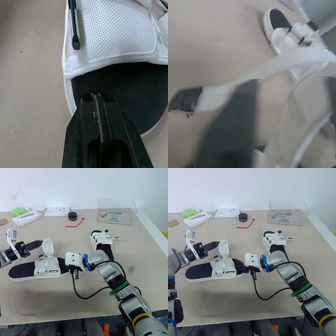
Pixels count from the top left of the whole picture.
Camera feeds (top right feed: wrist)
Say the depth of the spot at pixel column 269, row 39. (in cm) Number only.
37.1
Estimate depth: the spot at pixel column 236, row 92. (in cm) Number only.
8.2
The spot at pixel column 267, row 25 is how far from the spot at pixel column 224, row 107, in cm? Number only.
31.7
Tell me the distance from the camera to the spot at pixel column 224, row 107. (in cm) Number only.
7.7
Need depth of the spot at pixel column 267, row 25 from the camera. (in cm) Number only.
37.2
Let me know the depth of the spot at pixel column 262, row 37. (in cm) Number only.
39.9
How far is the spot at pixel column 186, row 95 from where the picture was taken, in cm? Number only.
12.4
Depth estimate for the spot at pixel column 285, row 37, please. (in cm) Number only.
35.8
